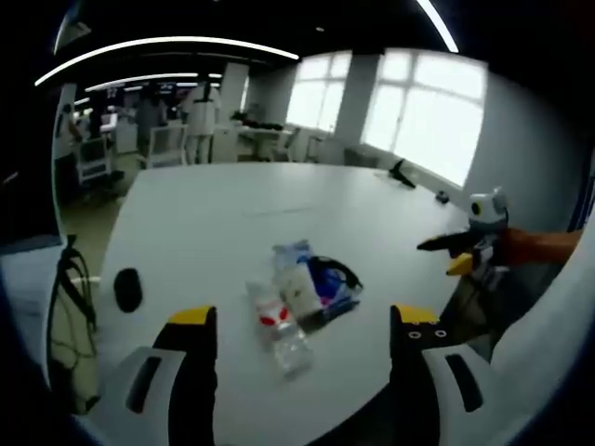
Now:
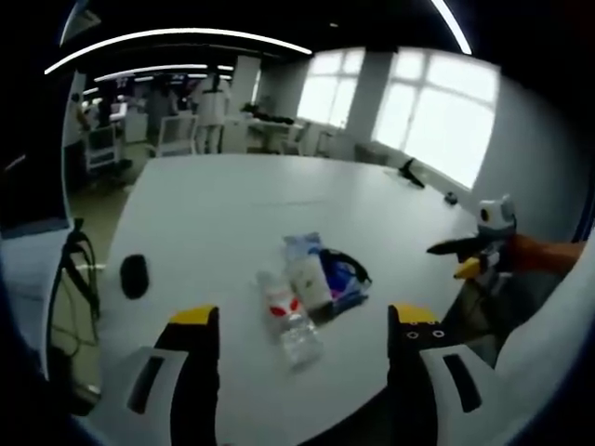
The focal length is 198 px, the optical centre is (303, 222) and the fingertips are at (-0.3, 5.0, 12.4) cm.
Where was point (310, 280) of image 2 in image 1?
[299, 289]
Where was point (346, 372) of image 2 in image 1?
[339, 378]
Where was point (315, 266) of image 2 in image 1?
[304, 275]
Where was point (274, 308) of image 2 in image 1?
[264, 317]
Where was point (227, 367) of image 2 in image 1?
[221, 376]
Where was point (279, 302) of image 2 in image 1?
[268, 311]
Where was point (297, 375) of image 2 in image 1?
[291, 383]
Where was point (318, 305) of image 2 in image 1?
[307, 313]
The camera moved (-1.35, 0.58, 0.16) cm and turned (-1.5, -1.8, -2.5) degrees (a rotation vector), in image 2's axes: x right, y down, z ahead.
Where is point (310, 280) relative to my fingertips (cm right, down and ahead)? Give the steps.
Same point in image 1: (299, 289)
Lens distortion: small
Without the rotation = (299, 289) rotated by (1.5, 1.8, 2.5) degrees = (302, 283)
Parallax in x = 302 - 310 = -8 px, too small to triangulate
Depth ~ 30.5 cm
Right of the camera ~ 1.1 cm
Down from the camera ~ 9.2 cm
Offset = (right, down, depth) - fingertips = (1.1, 9.2, 30.5) - (-0.3, 5.0, 12.4) = (1.4, 4.2, 18.1) cm
Would closing now pinch that exact spot? no
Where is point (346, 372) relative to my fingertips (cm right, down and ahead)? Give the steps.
Same point in image 1: (339, 378)
Lens distortion: too large to triangulate
Depth ~ 24.0 cm
Right of the camera ~ 6.7 cm
Down from the camera ~ 23.7 cm
Offset = (right, down, depth) - fingertips = (6.7, 23.7, 24.0) - (-0.3, 5.0, 12.4) = (7.0, 18.7, 11.6) cm
Would closing now pinch that exact spot? no
